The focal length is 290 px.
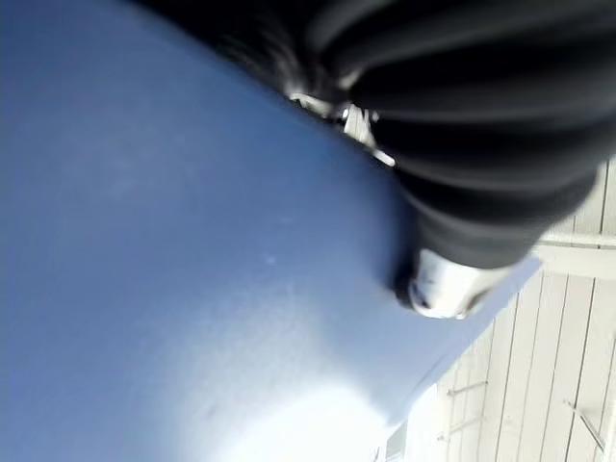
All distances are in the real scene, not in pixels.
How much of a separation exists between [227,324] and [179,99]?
0.04 m

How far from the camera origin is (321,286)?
73 millimetres

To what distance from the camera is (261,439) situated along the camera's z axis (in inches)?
3.45

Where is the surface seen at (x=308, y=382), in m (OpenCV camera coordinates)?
(-0.002, 0.042, 0.086)

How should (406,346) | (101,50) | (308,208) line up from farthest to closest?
(406,346)
(308,208)
(101,50)

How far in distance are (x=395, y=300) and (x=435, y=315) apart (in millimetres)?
14

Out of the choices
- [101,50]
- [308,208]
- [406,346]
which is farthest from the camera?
[406,346]

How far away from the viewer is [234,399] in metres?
0.08

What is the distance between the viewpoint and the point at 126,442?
0.217 ft

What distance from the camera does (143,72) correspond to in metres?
0.04

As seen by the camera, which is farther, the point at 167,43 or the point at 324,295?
the point at 324,295

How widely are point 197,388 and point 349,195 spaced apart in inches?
2.25

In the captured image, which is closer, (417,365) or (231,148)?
(231,148)

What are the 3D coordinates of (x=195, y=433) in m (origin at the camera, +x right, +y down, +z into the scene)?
(-0.031, 0.049, 0.074)

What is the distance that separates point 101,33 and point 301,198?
0.04 metres

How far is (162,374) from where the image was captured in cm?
6.3

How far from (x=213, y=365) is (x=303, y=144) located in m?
0.05

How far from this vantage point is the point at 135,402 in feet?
0.21

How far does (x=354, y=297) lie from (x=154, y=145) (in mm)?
58

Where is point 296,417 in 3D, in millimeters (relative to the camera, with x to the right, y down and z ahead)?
(-6, 55, 91)

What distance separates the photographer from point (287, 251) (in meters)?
0.06

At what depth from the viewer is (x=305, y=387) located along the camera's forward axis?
0.09m

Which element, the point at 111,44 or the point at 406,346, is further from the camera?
the point at 406,346
